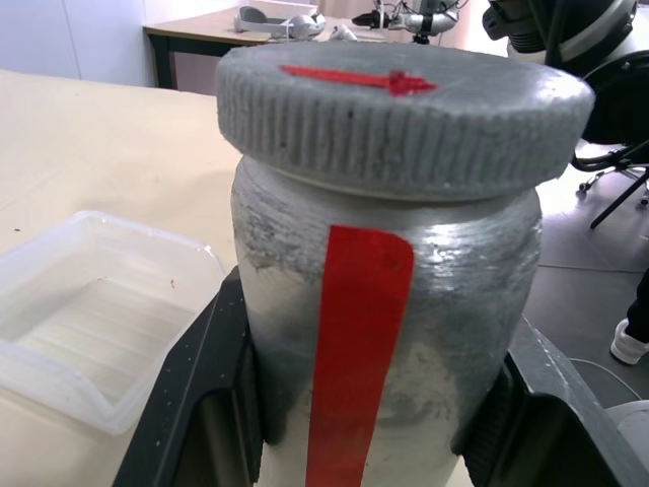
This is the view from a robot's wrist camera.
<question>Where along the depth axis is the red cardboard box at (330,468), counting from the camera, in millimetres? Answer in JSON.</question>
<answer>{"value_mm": null}</answer>
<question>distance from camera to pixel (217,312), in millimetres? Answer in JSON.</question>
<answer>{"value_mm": 69}</answer>
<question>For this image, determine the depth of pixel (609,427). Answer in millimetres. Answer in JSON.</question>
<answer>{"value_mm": 56}</answer>
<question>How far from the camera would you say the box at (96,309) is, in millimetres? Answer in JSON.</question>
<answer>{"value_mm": 272}</answer>
